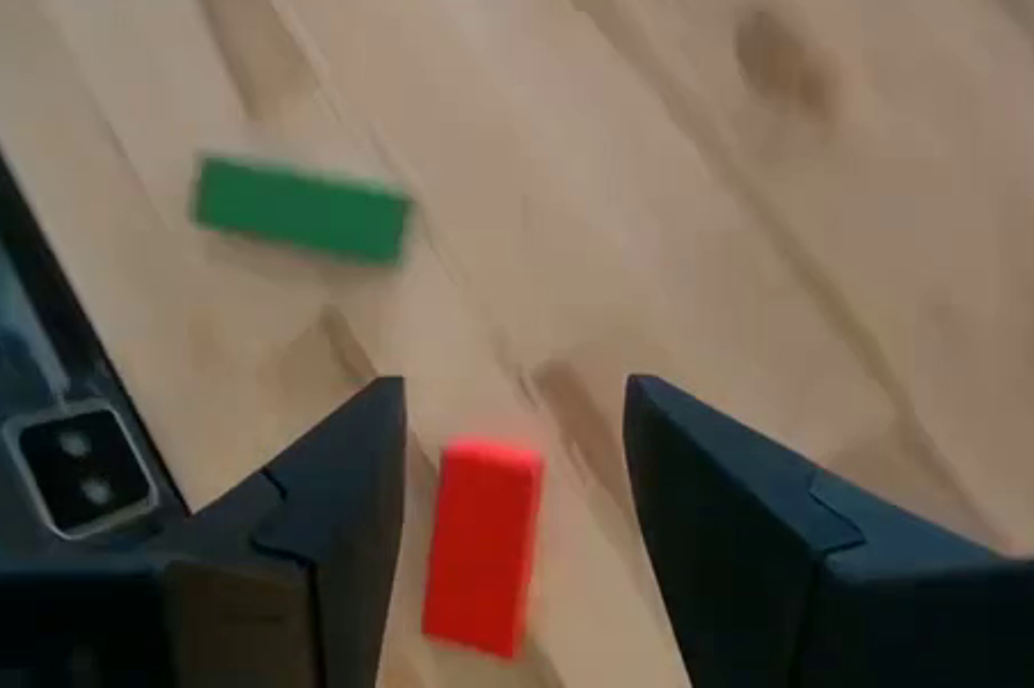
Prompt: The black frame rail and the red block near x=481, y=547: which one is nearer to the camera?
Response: the red block

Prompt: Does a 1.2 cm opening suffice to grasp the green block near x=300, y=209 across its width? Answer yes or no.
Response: no

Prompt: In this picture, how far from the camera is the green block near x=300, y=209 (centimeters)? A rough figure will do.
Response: 25 cm

